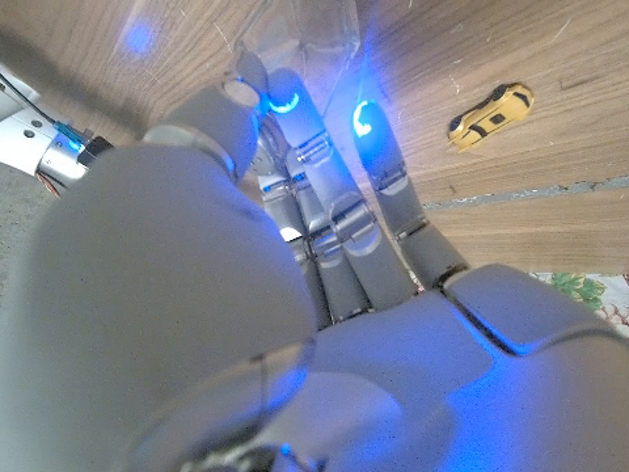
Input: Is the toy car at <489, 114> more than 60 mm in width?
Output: Nope.
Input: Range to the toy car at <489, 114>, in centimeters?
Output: 24.1
